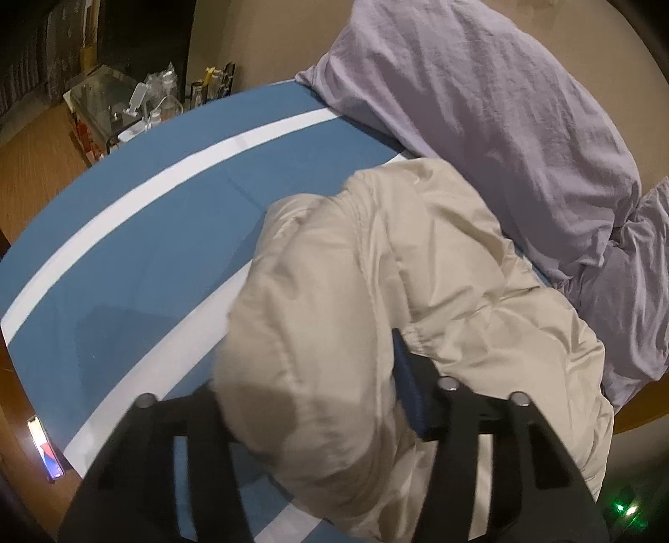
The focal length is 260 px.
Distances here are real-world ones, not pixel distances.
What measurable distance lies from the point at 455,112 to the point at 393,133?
0.317 ft

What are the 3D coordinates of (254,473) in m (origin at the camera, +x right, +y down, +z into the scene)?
(-0.050, 0.127, 0.119)

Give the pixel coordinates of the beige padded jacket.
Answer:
(376, 251)

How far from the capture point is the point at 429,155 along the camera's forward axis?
32.0cm

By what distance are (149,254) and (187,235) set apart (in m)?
0.04

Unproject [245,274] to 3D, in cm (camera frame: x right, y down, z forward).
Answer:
(-6.4, 0.1, 18.1)

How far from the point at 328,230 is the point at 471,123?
0.31 m

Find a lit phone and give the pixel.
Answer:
[44, 447]

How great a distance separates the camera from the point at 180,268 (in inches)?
6.53

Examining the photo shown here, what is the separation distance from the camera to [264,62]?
1.742ft

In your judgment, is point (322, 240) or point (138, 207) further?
point (138, 207)

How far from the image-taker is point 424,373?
0.08 metres

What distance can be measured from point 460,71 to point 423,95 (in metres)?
0.07

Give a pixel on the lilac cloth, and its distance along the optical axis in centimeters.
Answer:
(481,125), 26.0 centimeters

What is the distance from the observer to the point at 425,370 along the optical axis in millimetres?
85

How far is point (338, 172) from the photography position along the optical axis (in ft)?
0.86

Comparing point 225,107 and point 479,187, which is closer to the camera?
point 225,107

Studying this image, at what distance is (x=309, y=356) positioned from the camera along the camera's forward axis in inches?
2.95

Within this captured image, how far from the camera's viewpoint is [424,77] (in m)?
0.26

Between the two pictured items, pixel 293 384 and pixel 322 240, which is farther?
pixel 322 240
